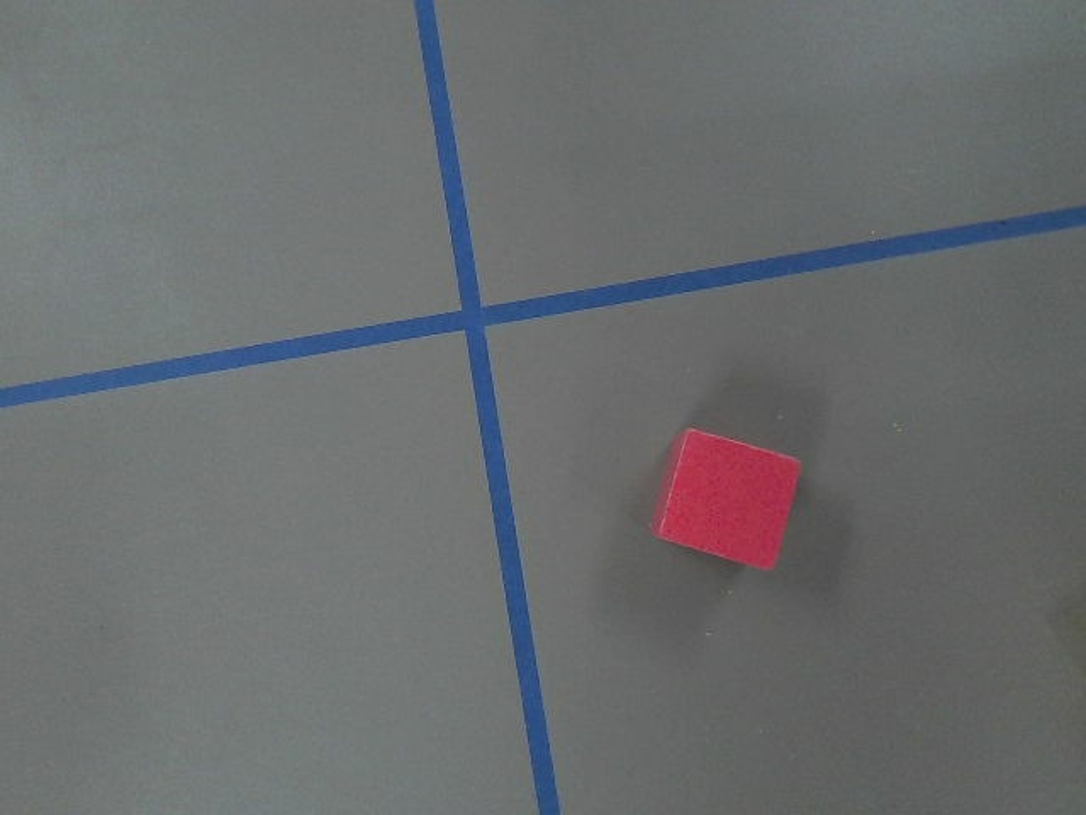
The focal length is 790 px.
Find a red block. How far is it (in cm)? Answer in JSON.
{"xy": [730, 491], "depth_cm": 33.9}
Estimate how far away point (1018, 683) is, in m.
0.38
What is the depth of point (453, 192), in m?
0.41
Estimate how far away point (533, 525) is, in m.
0.39
